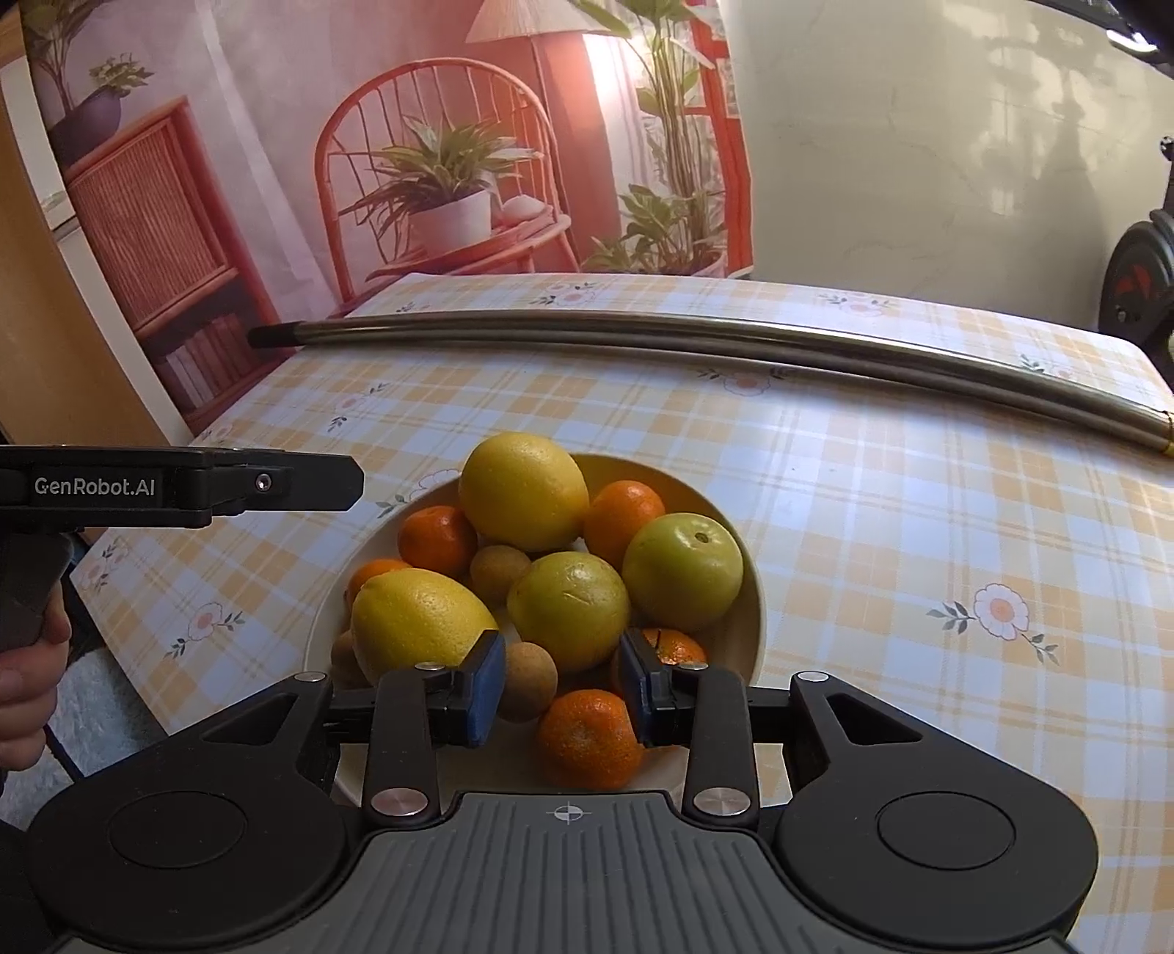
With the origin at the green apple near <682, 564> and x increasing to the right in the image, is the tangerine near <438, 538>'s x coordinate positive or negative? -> negative
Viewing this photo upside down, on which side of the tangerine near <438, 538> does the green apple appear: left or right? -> left
